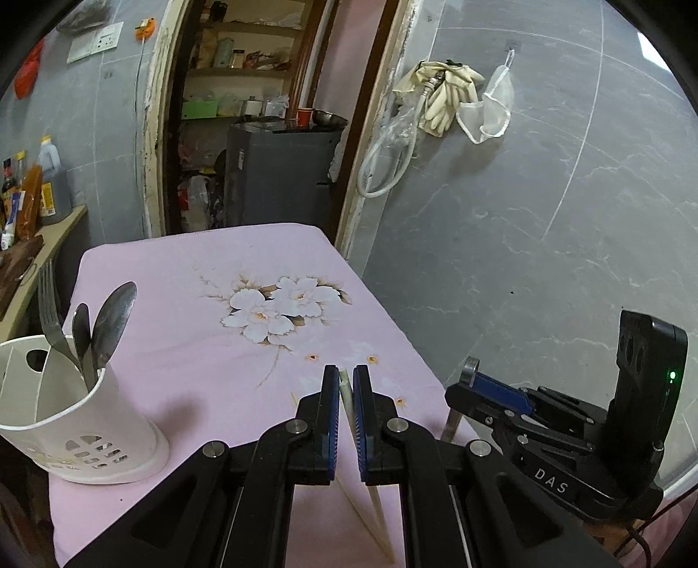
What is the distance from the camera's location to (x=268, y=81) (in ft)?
4.693

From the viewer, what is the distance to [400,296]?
3.335 ft

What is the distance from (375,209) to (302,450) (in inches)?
40.38

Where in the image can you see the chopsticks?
(345, 393)

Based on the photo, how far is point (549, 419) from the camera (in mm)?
144

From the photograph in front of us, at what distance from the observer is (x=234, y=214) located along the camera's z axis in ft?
4.196

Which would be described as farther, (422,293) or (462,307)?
(422,293)

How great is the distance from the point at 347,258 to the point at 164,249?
32.31 inches

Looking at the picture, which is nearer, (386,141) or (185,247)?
(185,247)

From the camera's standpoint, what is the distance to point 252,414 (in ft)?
0.771

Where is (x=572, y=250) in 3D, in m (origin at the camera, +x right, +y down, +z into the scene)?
(0.517, -0.124, 0.437)

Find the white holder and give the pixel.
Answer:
[83,420]

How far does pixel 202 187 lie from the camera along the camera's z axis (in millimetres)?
1401

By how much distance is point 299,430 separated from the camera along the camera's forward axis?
73mm

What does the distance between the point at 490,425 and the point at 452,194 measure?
2.453ft

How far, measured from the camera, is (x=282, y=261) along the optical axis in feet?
1.434

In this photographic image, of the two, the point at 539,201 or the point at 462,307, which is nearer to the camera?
the point at 539,201

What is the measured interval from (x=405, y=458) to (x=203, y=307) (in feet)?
1.091

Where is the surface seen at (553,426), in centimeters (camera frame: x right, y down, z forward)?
(15.4, 8.9, 13.9)
